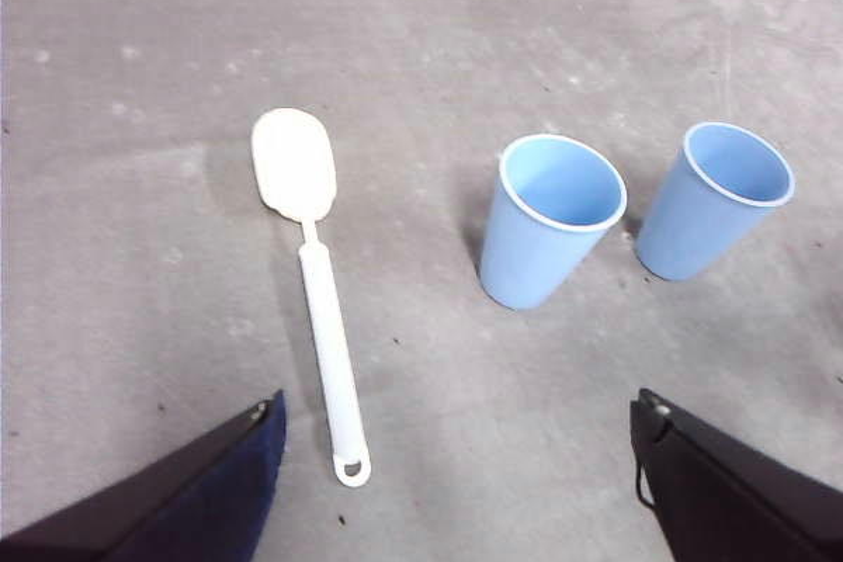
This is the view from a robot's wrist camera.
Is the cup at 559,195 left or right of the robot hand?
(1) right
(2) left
(1) right
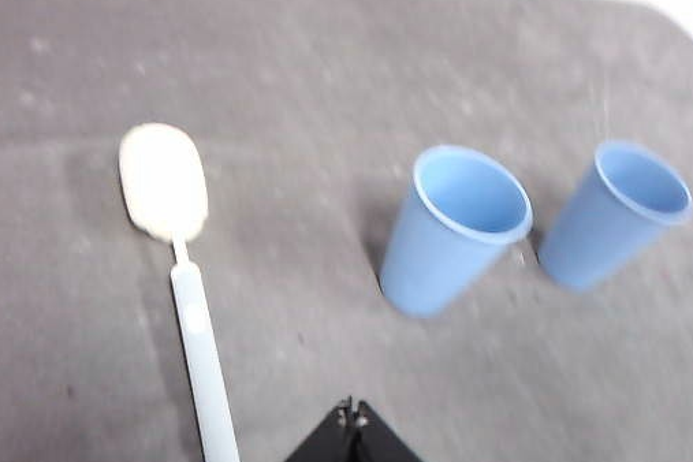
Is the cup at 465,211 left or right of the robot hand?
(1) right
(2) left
(1) right
